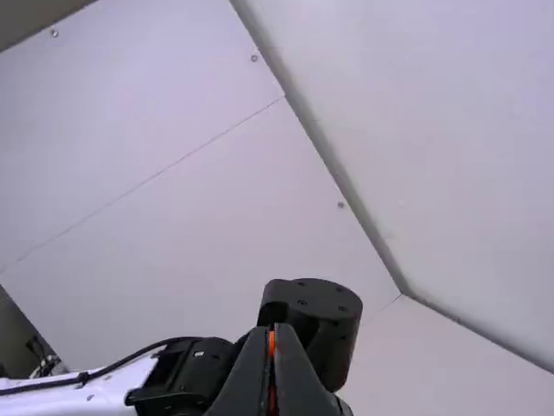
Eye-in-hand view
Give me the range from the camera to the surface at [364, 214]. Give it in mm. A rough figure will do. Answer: Close to 921 millimeters.
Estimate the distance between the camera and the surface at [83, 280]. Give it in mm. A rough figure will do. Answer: 798 millimeters from the camera.
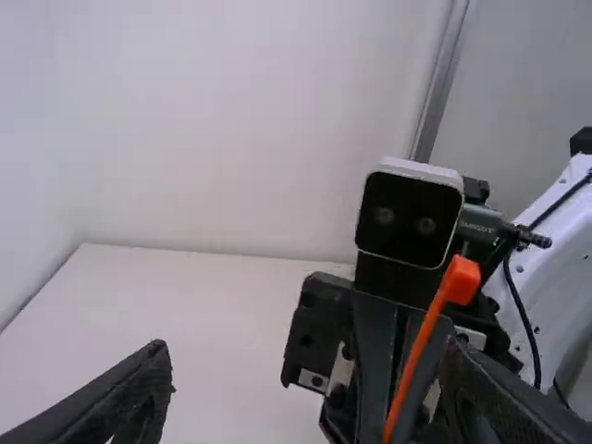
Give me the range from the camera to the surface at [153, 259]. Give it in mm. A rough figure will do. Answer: Close to 869 millimeters.
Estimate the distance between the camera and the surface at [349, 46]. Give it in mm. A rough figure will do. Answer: 763 millimeters from the camera.
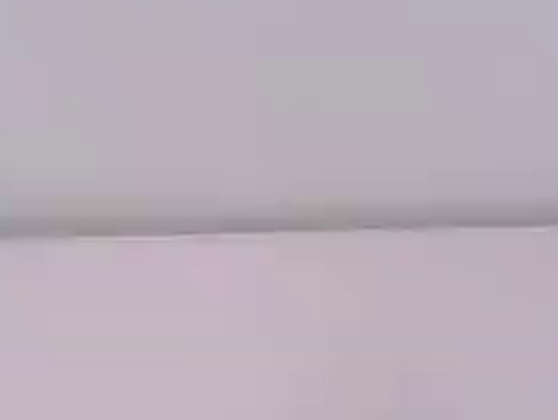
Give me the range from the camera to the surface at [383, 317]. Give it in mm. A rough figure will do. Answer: Close to 496 millimeters.
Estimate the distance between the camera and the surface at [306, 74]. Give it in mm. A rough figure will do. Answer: 565 millimeters from the camera.
